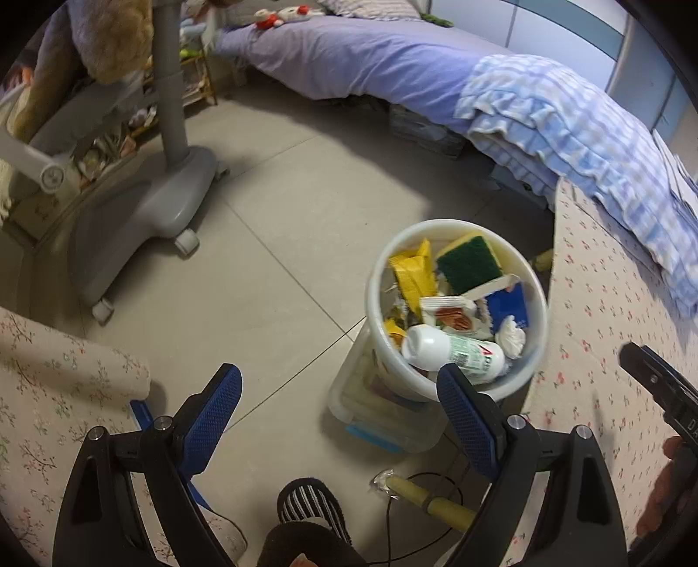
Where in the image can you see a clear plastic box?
[384,415]

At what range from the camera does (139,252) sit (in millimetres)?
619

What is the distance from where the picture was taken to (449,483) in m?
0.393

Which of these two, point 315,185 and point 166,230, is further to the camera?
point 315,185

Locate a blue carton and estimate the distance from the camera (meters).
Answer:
[508,303], 0.224 meters

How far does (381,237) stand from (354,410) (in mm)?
424

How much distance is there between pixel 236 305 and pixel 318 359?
0.715 feet

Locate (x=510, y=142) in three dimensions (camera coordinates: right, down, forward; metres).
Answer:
(0.310, -0.278, 0.361)

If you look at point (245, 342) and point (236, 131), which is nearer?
point (245, 342)

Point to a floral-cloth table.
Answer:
(611, 349)

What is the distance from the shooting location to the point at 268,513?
1.211ft

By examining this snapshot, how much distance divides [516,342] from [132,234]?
80.7cm

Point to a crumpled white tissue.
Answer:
(511,335)

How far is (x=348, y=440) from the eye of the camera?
17.34 inches

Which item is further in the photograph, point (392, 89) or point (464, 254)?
point (392, 89)

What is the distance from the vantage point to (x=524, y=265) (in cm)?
23.8

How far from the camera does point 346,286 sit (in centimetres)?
57.9

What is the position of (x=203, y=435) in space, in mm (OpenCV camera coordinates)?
(-46, 47, 71)

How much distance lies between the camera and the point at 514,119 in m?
0.324

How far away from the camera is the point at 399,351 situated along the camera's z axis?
21.2 centimetres

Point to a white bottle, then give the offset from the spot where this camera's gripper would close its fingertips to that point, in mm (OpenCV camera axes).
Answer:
[449, 349], offset (84, 8, 63)

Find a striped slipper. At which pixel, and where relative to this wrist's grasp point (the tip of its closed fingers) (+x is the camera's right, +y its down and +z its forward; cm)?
(312,502), offset (-4.9, 31.3, 21.7)

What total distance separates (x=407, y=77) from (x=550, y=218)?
0.678 m
